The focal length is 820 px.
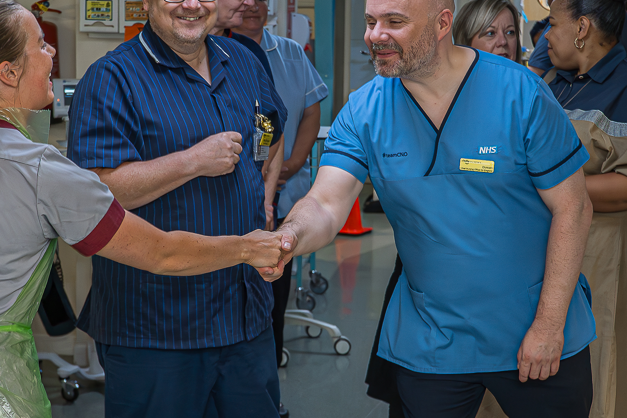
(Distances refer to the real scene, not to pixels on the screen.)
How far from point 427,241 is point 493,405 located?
37.4 inches

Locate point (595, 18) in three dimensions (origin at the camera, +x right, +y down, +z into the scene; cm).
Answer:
(88, -60, 254)

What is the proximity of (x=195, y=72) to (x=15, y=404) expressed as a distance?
965 millimetres

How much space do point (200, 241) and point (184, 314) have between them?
344 mm

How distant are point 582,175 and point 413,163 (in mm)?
392

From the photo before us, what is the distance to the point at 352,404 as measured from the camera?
369 centimetres

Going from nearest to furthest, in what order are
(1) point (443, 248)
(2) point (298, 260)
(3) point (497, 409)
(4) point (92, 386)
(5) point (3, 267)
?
1. (5) point (3, 267)
2. (1) point (443, 248)
3. (3) point (497, 409)
4. (4) point (92, 386)
5. (2) point (298, 260)

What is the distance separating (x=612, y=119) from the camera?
2.42 meters

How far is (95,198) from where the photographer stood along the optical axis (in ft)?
5.11

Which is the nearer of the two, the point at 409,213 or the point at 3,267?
the point at 3,267

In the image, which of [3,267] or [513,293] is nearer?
[3,267]

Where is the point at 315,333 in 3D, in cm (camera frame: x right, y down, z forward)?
(1, 69, 459)

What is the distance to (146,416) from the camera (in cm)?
204

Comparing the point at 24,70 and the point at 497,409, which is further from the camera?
the point at 497,409

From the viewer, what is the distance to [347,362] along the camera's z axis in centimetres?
418

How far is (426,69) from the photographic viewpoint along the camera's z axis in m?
1.88

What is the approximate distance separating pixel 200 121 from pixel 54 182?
62cm

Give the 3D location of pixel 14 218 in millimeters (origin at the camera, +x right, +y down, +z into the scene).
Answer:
(-544, 18, 1504)

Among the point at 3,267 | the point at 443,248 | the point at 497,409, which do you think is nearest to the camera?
the point at 3,267

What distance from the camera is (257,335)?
2.20 metres

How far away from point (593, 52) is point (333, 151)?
104cm

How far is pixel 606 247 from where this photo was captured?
2.46 m

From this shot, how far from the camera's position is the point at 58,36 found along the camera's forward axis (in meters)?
4.39
